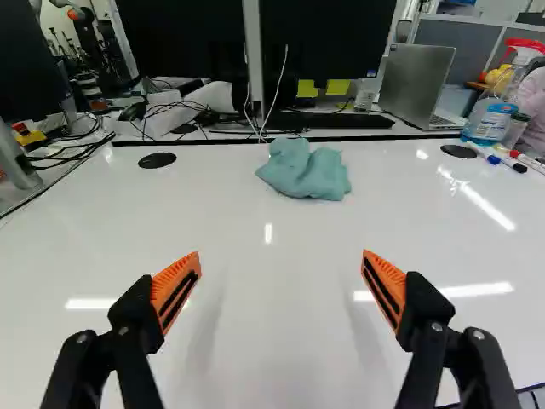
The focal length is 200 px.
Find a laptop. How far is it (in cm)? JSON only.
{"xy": [418, 84], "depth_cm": 66.5}
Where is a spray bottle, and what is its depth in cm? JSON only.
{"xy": [495, 116], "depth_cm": 55.6}
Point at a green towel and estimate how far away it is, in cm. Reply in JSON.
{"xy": [308, 170], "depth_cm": 43.0}
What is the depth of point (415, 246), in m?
0.30
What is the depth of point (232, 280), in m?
0.25
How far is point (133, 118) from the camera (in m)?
0.54
